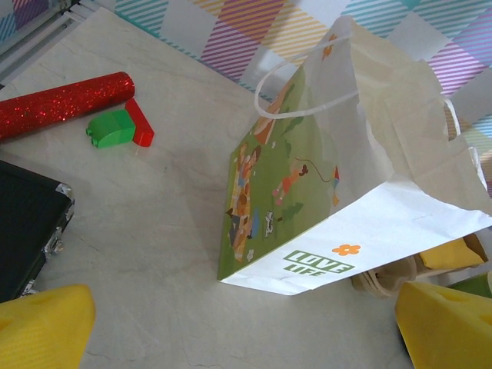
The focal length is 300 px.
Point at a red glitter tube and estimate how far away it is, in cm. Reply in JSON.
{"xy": [28, 113], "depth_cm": 33.4}
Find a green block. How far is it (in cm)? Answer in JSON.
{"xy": [111, 128], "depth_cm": 38.3}
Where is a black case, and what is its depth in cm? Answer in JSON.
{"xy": [36, 203], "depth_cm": 26.7}
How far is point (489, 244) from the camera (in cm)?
75.0
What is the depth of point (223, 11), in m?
0.520
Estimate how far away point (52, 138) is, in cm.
37.1
